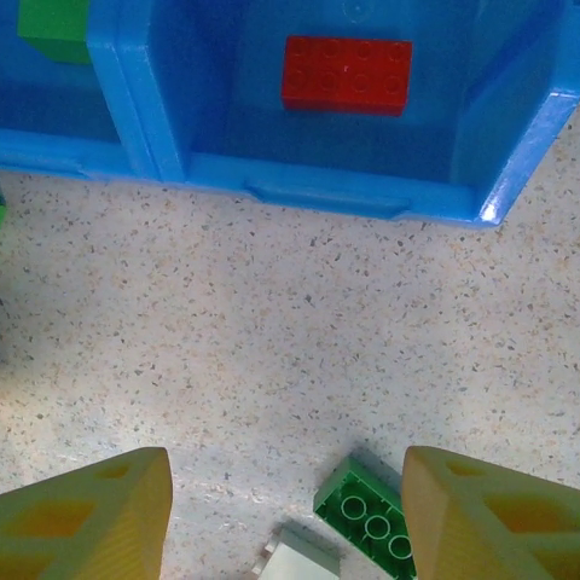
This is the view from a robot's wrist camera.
(1) Could you tell me how long the red lego at (348, 73) is in the real world?
Solution: Looks like 6.3cm.
(2) which of the blue containers at (518, 145) and the green brick at (367, 514) does the camera see from farther away
Solution: The green brick is deeper.
(3) What's the camera's distance to the red lego at (348, 73)?
Solution: About 23.7cm from the camera.
